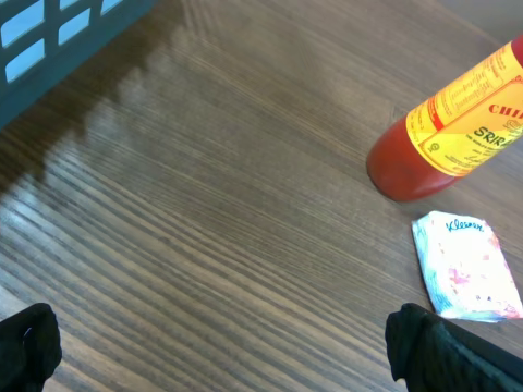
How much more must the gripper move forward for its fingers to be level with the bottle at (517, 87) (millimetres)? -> 128 mm more.
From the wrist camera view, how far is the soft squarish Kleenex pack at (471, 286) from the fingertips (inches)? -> Close to 8.5 in.
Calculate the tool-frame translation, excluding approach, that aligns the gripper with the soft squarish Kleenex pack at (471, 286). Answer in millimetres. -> Shift 162 mm right and 84 mm down.
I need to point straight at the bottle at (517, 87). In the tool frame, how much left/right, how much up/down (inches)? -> Go 6.2 in right and 1.6 in up.
